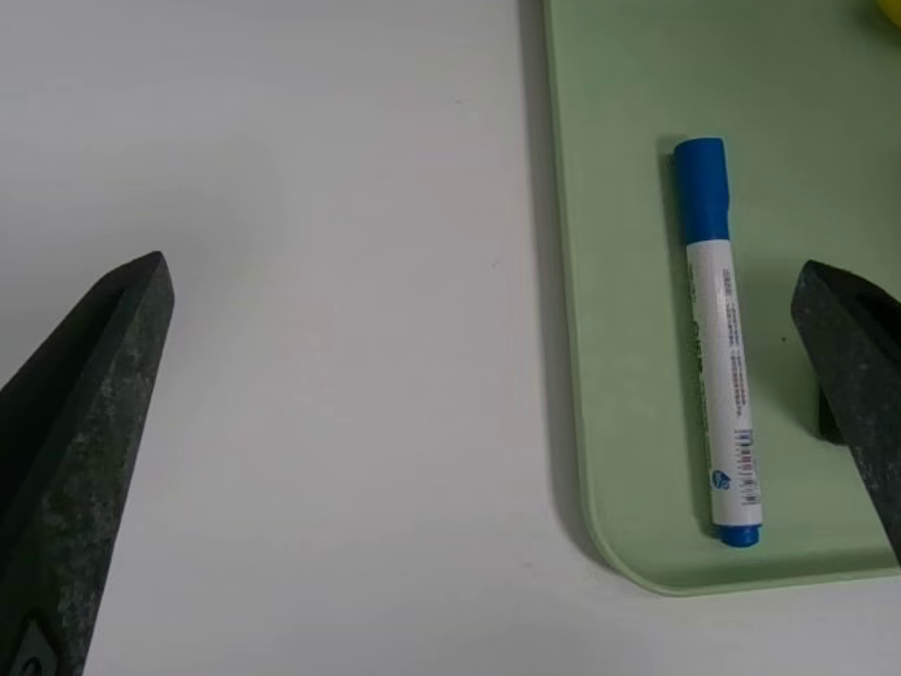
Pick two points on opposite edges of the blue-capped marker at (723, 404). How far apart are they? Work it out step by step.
True span ~ 14.4 cm
Opposite edges: (696, 140), (739, 547)
Span in the image = sqrt((739 - 696)**2 + (547 - 140)**2) = 409 px
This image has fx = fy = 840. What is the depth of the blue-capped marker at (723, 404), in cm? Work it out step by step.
Distance = focal length * true span / span in the image = 840 * 14.4 / 409 = 29.6 cm
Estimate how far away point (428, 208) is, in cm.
29.9
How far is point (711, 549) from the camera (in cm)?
29.5
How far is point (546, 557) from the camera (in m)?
0.287
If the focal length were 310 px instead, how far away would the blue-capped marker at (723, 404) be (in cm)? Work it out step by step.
Distance = focal length * true span / span in the image = 310 * 14.4 / 409 = 10.9 cm
